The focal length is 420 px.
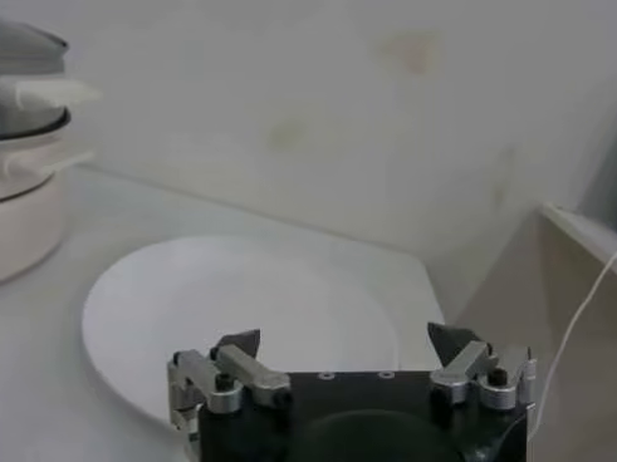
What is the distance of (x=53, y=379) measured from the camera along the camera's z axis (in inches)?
13.26

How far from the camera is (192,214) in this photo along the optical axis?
662 millimetres

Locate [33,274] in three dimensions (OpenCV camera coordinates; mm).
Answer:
(-289, 46, 446)

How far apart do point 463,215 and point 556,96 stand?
236 mm

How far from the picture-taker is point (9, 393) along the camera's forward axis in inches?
12.48

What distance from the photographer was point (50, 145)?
16.26 inches

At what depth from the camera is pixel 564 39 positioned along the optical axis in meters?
0.607

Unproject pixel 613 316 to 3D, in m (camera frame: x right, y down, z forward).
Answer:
(0.576, 0.162, 0.744)

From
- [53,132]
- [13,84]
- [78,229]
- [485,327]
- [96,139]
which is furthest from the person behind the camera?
[485,327]

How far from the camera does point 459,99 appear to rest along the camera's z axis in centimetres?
64.7

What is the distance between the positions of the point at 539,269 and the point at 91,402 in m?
0.740

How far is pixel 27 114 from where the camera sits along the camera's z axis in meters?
0.378

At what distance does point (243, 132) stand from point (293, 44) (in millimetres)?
157

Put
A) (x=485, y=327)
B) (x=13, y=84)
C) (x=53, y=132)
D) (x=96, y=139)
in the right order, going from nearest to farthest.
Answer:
1. (x=13, y=84)
2. (x=53, y=132)
3. (x=96, y=139)
4. (x=485, y=327)

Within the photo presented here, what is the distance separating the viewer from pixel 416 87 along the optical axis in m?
0.644

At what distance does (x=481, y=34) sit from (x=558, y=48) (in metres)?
0.121

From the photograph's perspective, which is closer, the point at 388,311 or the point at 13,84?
the point at 13,84

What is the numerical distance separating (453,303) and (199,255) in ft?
1.648

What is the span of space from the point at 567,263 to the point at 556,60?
356 mm

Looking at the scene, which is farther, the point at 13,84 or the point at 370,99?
the point at 370,99

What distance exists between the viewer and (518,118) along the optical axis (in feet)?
2.146

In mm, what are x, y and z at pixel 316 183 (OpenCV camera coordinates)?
(14, -80, 711)

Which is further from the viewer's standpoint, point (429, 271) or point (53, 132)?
point (429, 271)
